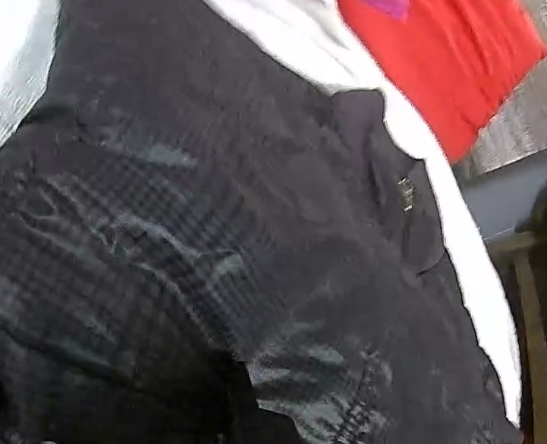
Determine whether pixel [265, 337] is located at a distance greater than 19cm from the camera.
Nope
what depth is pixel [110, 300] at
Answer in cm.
8.8cm
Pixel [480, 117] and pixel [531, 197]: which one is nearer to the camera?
Pixel [480, 117]
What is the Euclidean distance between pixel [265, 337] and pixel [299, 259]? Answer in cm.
3.1cm
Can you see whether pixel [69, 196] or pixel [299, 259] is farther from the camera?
Pixel [299, 259]
